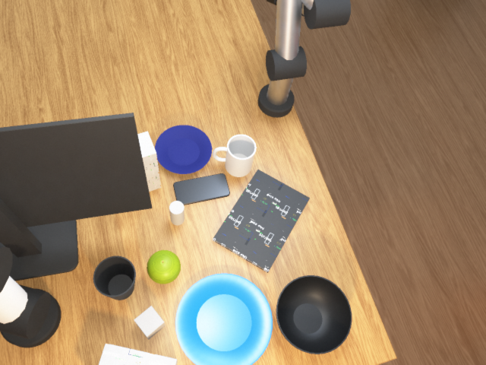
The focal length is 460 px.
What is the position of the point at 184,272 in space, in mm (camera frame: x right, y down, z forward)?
(-145, 222, 1130)

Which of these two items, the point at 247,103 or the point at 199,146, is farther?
the point at 247,103

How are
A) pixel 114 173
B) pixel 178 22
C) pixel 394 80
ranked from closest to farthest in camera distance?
pixel 114 173
pixel 178 22
pixel 394 80

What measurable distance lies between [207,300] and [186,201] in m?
0.265

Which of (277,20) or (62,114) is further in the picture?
(62,114)

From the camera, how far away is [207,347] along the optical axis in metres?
1.053

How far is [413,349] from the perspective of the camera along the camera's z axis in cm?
192.3

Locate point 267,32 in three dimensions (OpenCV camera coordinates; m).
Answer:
(0.142, -0.862, 2.637)

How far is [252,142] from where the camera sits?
1207mm

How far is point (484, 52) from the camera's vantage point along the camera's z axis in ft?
8.983

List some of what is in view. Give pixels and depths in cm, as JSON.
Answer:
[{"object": "plate", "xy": [224, 321], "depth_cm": 108.3}, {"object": "block", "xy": [149, 322], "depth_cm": 102.3}]

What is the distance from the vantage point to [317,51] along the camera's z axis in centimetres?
261.0

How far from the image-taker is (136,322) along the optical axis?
3.347 feet

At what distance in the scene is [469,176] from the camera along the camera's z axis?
233.6cm

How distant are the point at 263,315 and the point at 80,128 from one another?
61.9 cm

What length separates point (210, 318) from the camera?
42.63 inches

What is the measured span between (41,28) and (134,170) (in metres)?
0.814

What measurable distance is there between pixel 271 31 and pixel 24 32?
1.543m
